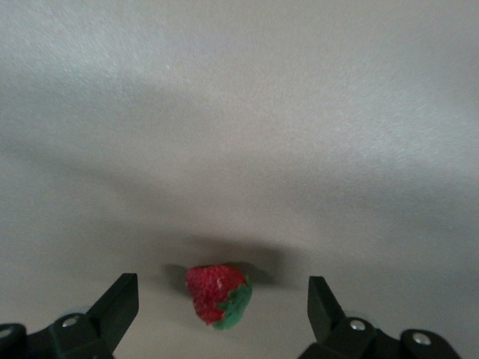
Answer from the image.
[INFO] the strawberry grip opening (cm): 3
